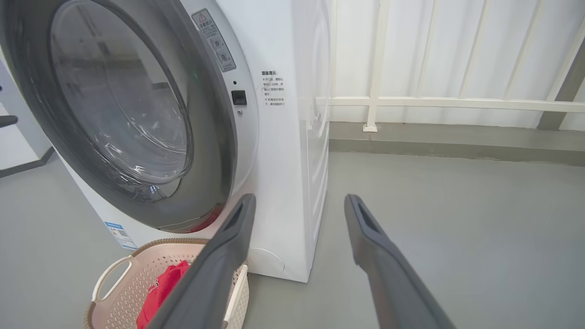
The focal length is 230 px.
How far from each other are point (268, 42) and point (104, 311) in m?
0.555

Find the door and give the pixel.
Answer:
(40, 114)

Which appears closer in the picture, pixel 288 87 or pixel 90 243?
pixel 288 87

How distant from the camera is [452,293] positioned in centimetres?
47.8

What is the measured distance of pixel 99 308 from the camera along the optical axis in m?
0.395

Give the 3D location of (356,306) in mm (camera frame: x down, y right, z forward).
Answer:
(305, 135, 473)

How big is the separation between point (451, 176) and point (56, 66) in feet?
3.747

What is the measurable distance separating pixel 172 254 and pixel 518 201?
104.3 centimetres

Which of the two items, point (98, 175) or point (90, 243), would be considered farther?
point (90, 243)

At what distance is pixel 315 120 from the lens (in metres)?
0.442

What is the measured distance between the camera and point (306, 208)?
41.2 centimetres

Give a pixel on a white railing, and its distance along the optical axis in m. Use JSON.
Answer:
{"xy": [411, 103], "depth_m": 0.969}

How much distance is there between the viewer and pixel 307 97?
0.358m

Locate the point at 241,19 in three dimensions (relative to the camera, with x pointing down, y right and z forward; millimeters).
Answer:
(-173, -61, 262)

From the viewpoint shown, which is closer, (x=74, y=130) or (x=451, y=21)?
(x=74, y=130)

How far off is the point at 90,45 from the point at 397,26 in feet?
3.181

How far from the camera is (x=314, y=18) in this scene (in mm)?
357

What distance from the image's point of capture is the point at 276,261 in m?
0.484

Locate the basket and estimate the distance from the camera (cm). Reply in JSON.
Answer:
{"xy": [119, 292], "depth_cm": 43.7}

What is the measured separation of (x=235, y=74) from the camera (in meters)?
0.314
